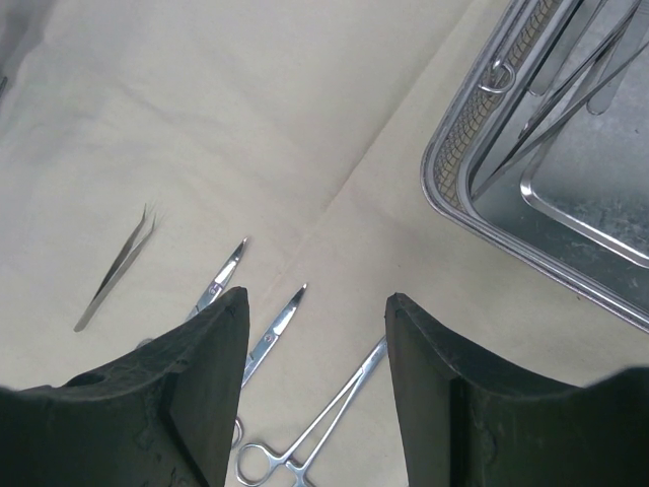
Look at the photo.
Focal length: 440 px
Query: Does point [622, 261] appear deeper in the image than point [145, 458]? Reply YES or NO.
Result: YES
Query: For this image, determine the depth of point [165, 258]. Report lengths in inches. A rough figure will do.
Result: about 13 inches
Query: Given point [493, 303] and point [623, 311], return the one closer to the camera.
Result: point [623, 311]
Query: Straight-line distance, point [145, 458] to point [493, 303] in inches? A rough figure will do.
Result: about 10 inches
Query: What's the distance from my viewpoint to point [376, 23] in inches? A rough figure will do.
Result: about 12 inches
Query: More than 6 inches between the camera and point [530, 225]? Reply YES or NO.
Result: YES
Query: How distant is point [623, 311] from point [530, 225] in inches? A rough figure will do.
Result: about 3 inches
